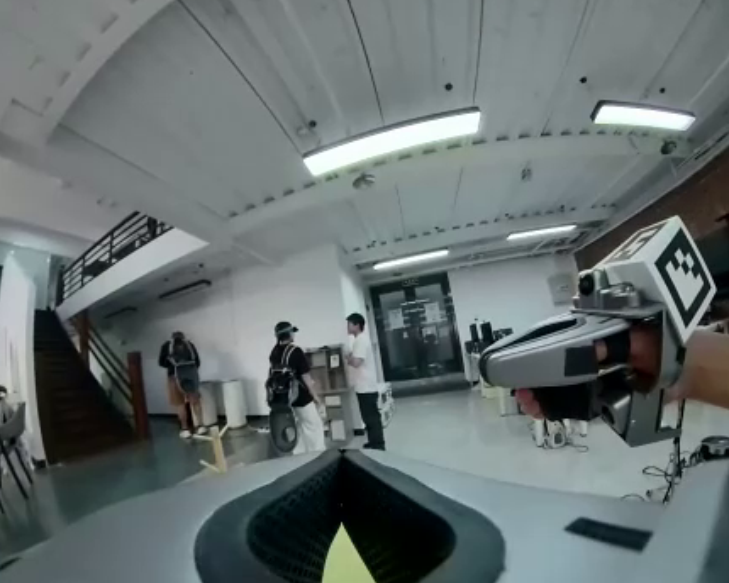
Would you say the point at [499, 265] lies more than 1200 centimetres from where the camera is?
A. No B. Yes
A
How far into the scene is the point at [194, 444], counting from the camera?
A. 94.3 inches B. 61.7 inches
A
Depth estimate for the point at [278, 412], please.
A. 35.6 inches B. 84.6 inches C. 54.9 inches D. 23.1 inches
B
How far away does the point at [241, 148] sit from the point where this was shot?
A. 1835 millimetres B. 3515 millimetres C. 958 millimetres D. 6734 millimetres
A
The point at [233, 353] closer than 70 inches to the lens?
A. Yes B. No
B
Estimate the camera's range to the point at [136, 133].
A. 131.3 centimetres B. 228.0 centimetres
A
